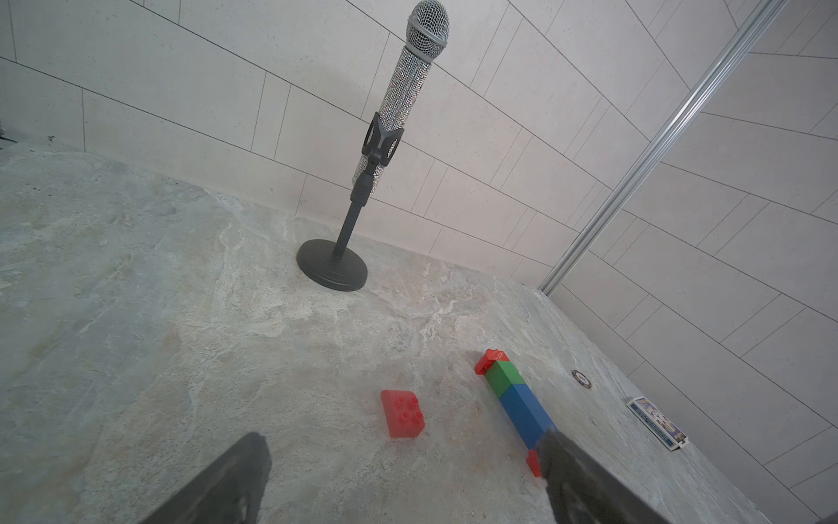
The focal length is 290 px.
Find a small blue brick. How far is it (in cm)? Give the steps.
Location: (530, 419)
Endpoints: (512, 423), (540, 404)
Size in pixels = √((540 - 512)² + (423 - 404)²) = 34 px
Real size ≈ 4.4 cm
Depth = focal length · real size / size in pixels = 290 · 4.4 / 34 = 37.5 cm
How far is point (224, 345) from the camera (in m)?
0.283
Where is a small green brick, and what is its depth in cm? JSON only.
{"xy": [502, 375], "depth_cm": 40.9}
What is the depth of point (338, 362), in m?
0.328
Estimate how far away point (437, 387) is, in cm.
36.5
